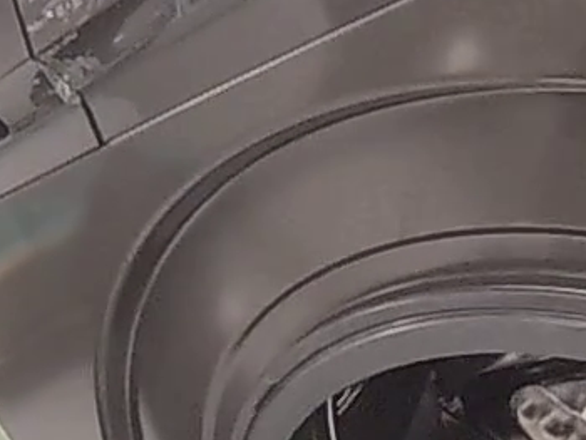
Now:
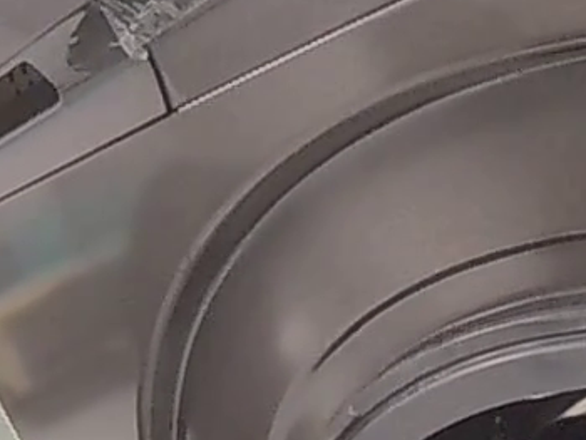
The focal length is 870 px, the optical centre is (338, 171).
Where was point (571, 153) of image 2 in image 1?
[419, 174]
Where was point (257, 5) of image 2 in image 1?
[165, 62]
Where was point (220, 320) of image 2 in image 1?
[158, 309]
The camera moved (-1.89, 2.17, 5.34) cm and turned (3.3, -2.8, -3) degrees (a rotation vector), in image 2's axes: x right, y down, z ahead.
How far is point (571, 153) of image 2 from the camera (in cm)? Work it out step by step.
In image 1: (419, 174)
Lens distortion: small
Corrected for the turn = (419, 174) rotated by (-3.3, 2.8, 3) degrees = (461, 230)
Disparity in x = 461 - 571 = -110 px
Pixels from centre = 461 - 338 = 123 px
Depth = (focal length · move right - pixels from centre · move ahead) / disparity = (870 · (-1.89) - 123 · 5.34) / (-110) = (-1644.3 - 656.82) / (-110) = -2301.12 / (-110) = 20.9 cm
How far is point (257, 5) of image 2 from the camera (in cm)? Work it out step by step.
In image 1: (165, 62)
Lens distortion: small
Corrected for the turn = (165, 62) rotated by (-3.3, 2.8, 3) degrees = (214, 106)
Disparity in y = 106 - 5 = 101 px
Pixels from centre = 106 - 171 = -65 px
Depth = (focal length · move down - pixels from centre · move ahead) / disparity = (870 · 2.17 - (-65) · 5.34) / 101 = (1887.9 - (-347.1)) / 101 = 2235 / 101 = 22.1 cm
